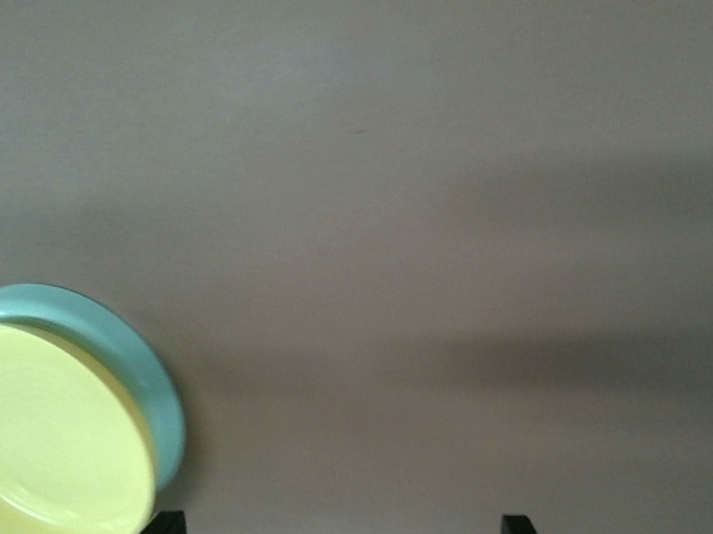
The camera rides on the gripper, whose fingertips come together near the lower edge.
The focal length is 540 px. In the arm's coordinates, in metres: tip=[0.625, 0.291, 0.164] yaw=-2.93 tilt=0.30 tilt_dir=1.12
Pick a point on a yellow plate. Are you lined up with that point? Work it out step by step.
Yellow plate: at (37, 443)
Going straight down, the gripper lands at: (417, 336)
Gap right in the image ≈ -0.264 m
Gap up in the image ≈ -0.085 m
Image right, in the arm's axes = (cos(yaw), sin(yaw)) = (cos(-2.93), sin(-2.93)) = (-0.978, -0.210)
Image up, in the arm's axes = (-sin(yaw), cos(yaw)) = (0.210, -0.978)
Move = gap right · image right + gap up · image up = -0.264 · (-0.978, -0.210) + (-0.085) · (0.210, -0.978) = (0.240, 0.139) m
Target = tip + move = (0.625, 0.291) + (0.240, 0.139) = (0.865, 0.430) m
Distance to move = √(0.240² + 0.139²) = 0.277 m
Lined up (within 0.02 m)? 0.277 ≥ 0.02, so no
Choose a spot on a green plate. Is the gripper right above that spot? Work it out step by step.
Green plate: at (151, 376)
Going straight down, the gripper lands at: (417, 336)
Gap right in the image ≈ -0.175 m
Gap up in the image ≈ -0.033 m
Image right, in the arm's axes = (cos(yaw), sin(yaw)) = (cos(-2.93), sin(-2.93)) = (-0.978, -0.210)
Image up, in the arm's axes = (-sin(yaw), cos(yaw)) = (0.210, -0.978)
Move = gap right · image right + gap up · image up = -0.175 · (-0.978, -0.210) + (-0.033) · (0.210, -0.978) = (0.164, 0.069) m
Target = tip + move = (0.625, 0.291) + (0.164, 0.069) = (0.789, 0.360) m
Distance to move = √(0.164² + 0.069²) = 0.178 m
Lined up (within 0.02 m)? 0.178 ≥ 0.02, so no
